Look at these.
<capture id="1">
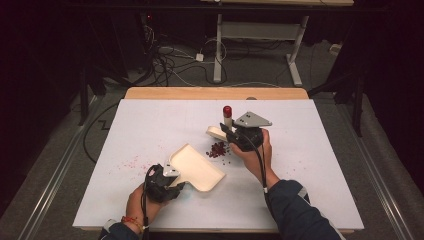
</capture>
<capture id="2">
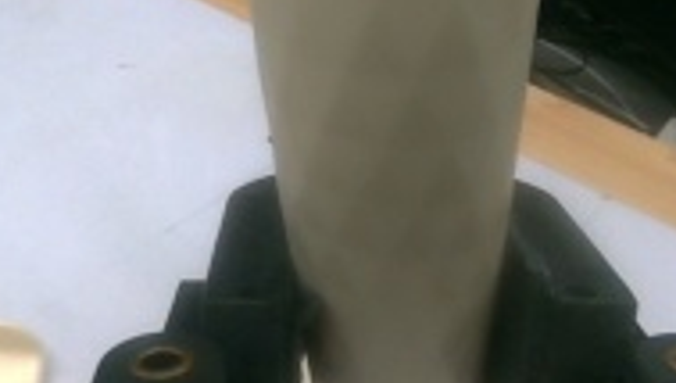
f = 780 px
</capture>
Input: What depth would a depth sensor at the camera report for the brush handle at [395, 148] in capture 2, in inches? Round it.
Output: 3 inches.
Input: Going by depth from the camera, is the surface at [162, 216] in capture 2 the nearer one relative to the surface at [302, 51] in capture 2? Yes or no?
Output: No.
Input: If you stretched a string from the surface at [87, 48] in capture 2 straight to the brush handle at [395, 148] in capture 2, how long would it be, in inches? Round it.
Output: 15 inches.
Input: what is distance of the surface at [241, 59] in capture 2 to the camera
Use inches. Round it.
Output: 16 inches.
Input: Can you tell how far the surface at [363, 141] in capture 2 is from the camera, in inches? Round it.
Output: 3 inches.
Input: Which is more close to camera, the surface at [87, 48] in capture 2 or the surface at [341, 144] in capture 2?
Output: The surface at [341, 144] in capture 2.
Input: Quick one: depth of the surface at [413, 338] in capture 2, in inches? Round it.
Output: 3 inches.
